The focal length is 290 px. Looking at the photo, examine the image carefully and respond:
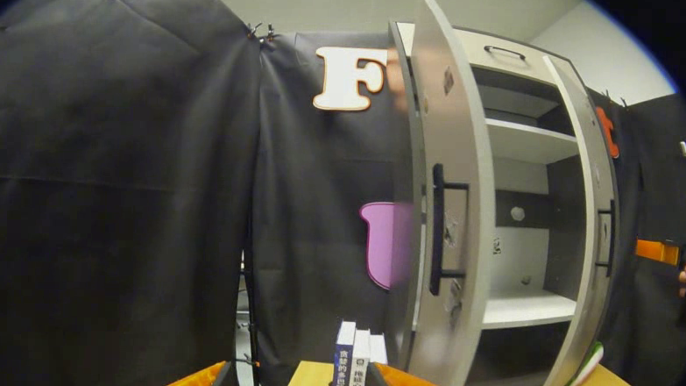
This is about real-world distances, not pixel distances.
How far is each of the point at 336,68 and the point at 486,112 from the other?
495 millimetres

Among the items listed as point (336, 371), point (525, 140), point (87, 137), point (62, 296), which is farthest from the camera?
point (525, 140)

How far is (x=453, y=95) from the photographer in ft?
0.941

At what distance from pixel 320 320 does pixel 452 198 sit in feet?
2.230

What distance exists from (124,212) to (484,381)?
82.5 centimetres

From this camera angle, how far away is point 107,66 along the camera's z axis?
26.9 centimetres

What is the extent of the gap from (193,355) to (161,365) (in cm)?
9.8

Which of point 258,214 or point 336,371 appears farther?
point 258,214

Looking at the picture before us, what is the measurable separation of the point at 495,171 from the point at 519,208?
141 mm

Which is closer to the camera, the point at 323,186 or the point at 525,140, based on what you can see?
the point at 525,140

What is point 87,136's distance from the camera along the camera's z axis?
0.257 metres

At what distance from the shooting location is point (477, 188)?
23.8 cm

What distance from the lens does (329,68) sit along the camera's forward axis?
0.857 meters

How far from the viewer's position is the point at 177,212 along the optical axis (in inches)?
17.40

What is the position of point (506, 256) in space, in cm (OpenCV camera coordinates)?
(48.5, 17.9, 70.0)

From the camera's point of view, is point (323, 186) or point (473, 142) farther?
point (323, 186)

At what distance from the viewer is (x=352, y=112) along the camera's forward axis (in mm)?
843

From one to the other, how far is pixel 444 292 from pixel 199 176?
498mm

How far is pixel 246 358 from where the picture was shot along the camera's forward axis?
72.1 centimetres

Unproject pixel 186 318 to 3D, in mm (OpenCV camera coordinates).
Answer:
(-295, 260, 418)

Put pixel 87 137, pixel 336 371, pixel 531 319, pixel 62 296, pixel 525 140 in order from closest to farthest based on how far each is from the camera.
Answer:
1. pixel 62 296
2. pixel 87 137
3. pixel 531 319
4. pixel 336 371
5. pixel 525 140

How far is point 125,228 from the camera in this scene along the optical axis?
0.324m

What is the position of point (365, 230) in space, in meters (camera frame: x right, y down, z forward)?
(0.069, 0.124, 0.826)
